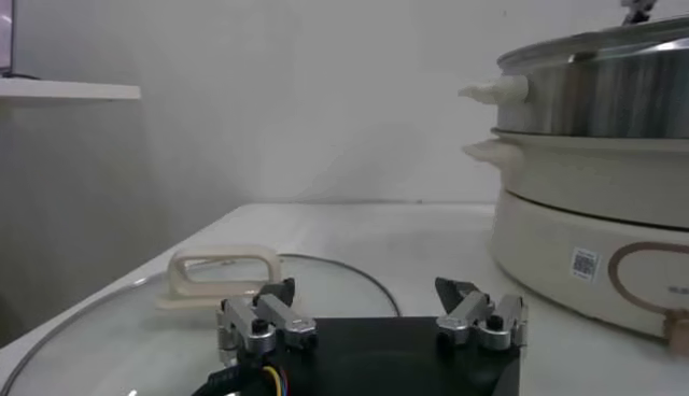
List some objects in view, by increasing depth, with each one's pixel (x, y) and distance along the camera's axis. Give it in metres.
glass pot lid: [628, 40]; 0.229 m
metal steamer pot: [596, 124]; 0.248 m
white electric cooker: [590, 150]; 0.257 m
glass pot lid: [121, 343]; 0.274 m
white wall shelf: [16, 92]; 0.336 m

